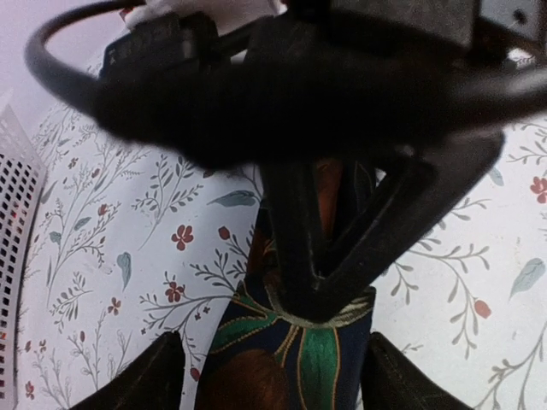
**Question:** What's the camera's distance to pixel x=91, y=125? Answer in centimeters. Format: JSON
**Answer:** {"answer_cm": 30.2}

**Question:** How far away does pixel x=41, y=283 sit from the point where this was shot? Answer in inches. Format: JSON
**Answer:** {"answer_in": 7.8}

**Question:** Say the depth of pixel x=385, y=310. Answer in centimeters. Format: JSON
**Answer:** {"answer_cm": 12.4}

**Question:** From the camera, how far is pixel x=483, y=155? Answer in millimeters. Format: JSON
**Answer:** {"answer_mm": 55}

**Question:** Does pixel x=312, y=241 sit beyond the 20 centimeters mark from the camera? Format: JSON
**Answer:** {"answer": false}

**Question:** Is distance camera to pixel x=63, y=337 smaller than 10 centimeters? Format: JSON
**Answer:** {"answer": false}

